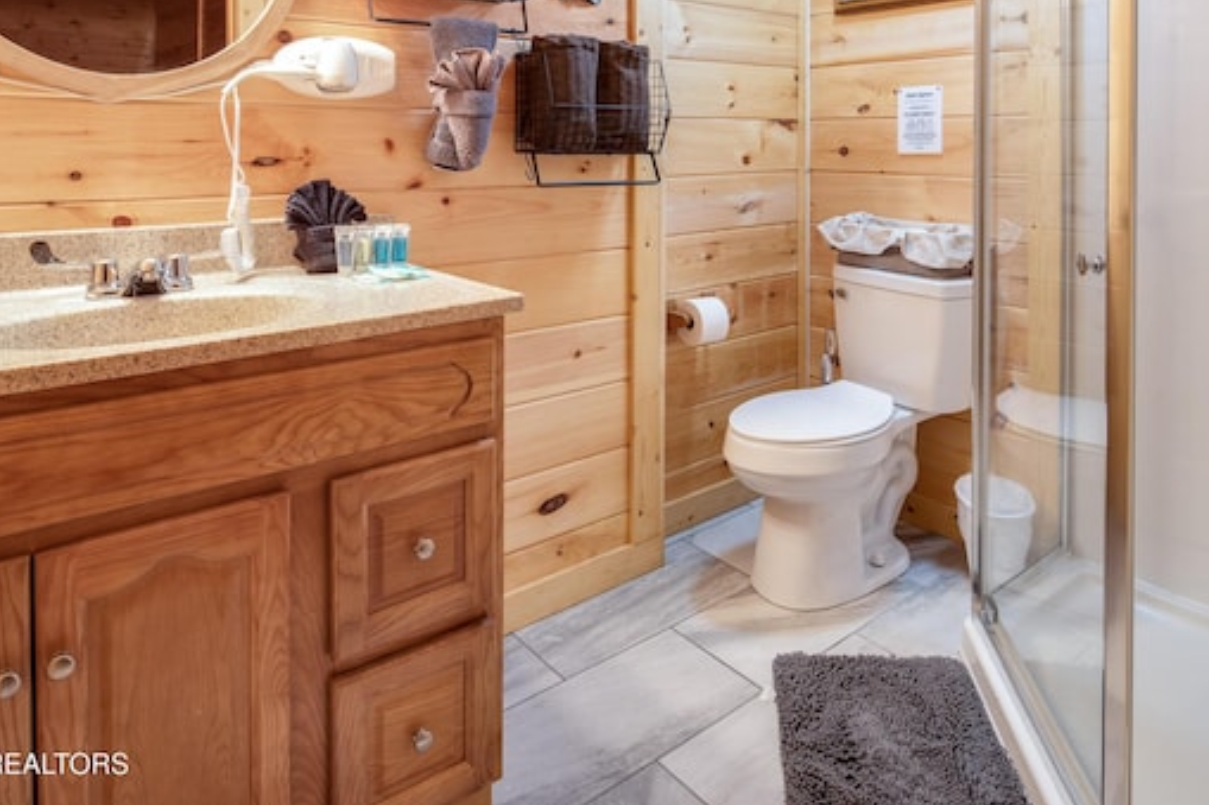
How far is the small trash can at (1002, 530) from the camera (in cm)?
184.4
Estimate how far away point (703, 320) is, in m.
2.367
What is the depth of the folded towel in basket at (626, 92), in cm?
200.6
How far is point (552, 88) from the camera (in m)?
1.866
